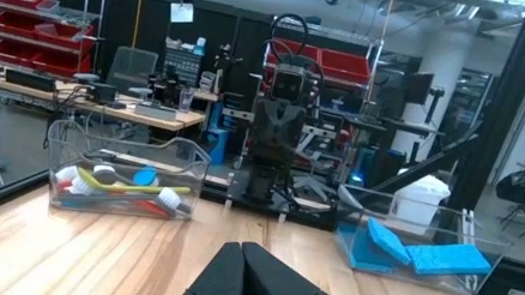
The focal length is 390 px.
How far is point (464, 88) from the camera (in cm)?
425.8
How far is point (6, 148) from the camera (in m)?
3.42
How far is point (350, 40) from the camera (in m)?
4.66
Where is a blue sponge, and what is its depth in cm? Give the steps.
Location: (457, 258)
Endpoints: (412, 259), (486, 259)
Span in pixels = 486 - 412 = 74 px
True span: about 11.0 cm
Depth = focal length * true span / span in pixels = 390 * 11.0 / 74 = 58.0 cm
